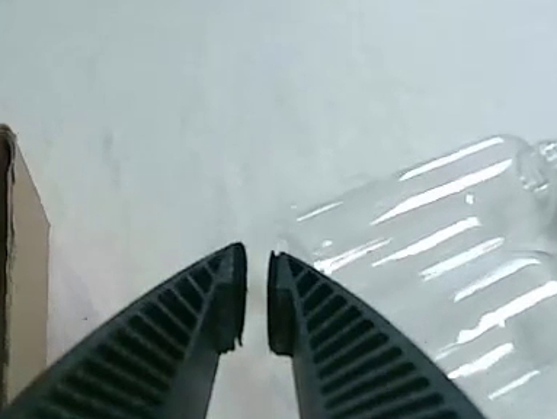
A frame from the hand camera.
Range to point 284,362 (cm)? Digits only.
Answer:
21.5
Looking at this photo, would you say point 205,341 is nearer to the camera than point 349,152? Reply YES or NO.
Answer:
YES
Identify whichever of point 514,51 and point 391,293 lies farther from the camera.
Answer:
point 514,51
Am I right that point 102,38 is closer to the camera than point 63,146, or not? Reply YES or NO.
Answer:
NO
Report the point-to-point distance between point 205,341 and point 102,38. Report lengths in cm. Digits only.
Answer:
22.4
